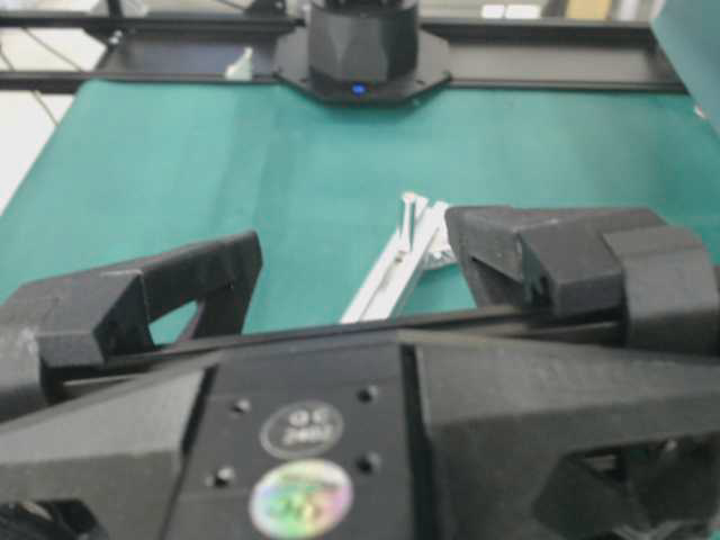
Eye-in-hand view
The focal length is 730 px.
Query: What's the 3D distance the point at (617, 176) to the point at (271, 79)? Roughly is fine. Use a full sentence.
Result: The 3D distance between the point at (617, 176) and the point at (271, 79) comes to 34 centimetres.
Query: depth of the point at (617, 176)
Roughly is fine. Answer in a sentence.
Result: The distance between the camera and the point at (617, 176) comes out to 65 centimetres.
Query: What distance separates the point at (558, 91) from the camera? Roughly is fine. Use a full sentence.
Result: In camera coordinates, the point at (558, 91) has a depth of 75 centimetres.
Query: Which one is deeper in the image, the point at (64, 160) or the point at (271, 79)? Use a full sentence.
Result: In this photo, of the point at (271, 79) and the point at (64, 160), the more distant one is the point at (271, 79).
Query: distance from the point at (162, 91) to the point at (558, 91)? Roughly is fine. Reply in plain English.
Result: Straight-line distance, the point at (162, 91) to the point at (558, 91): 40 centimetres.
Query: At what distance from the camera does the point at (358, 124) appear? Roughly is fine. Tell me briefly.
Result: The scene depth at the point at (358, 124) is 68 centimetres.
